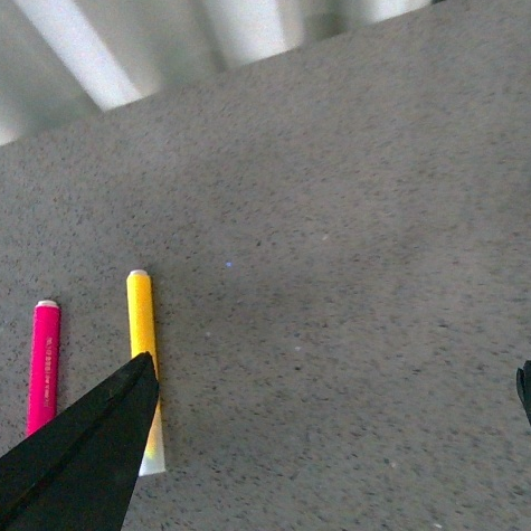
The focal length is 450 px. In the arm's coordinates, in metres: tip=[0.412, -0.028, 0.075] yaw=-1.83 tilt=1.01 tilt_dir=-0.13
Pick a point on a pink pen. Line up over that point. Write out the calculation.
Pink pen: pixel (46, 313)
Going straight down, the gripper lands at: (366, 444)
Offset right in the picture ≈ -0.226 m
Offset up in the picture ≈ 0.089 m
Picture right, in the arm's axes = (cos(yaw), sin(yaw)) = (cos(-1.83), sin(-1.83)) = (-0.256, -0.967)
Picture up, in the arm's axes = (-sin(yaw), cos(yaw)) = (0.967, -0.256)
Move = offset right · picture right + offset up · picture up = -0.226 · (-0.256, -0.967) + 0.089 · (0.967, -0.256) = (0.144, 0.196) m
Goal = tip + move = (0.412, -0.028) + (0.144, 0.196) = (0.556, 0.168) m
Distance to move = √(0.144² + 0.196²) = 0.243 m
Already lined up (within 0.02 m)? 0.243 ≥ 0.02, so no
